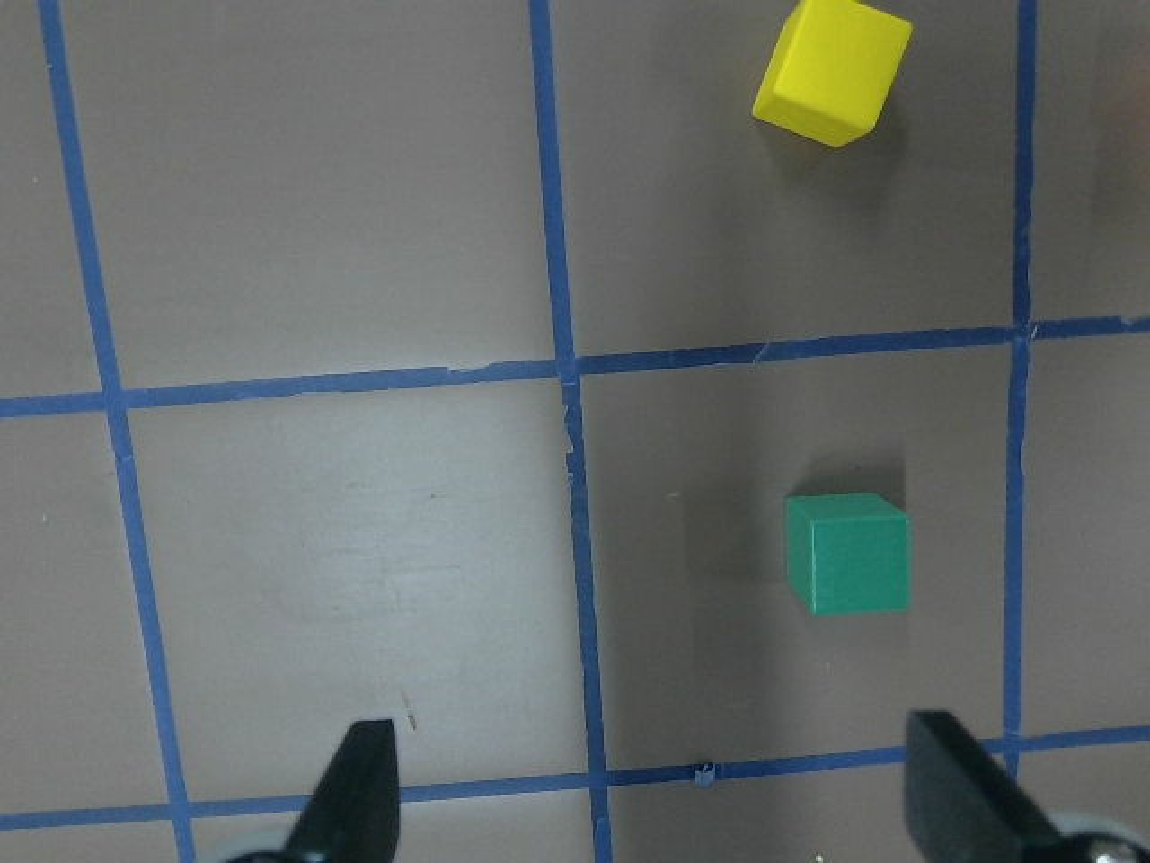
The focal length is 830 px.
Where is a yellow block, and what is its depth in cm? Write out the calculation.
Location: (836, 58)
Opposite edges: (776, 48), (889, 91)
Span in pixels = sqrt((889 - 776)**2 + (91 - 48)**2) = 121 px
Real span ~ 5.5 cm
Distance from the camera = focal length * real span / span in pixels = 830 * 5.5 / 121 = 37.7 cm
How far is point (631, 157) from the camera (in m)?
0.43
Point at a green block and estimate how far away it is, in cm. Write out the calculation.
Location: (849, 540)
Opposite edges: (788, 556), (910, 550)
Span in pixels = sqrt((910 - 788)**2 + (556 - 550)**2) = 122 px
Real span ~ 6.1 cm
Distance from the camera = focal length * real span / span in pixels = 830 * 6.1 / 122 = 41.5 cm
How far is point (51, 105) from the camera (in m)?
0.41
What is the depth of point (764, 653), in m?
0.47
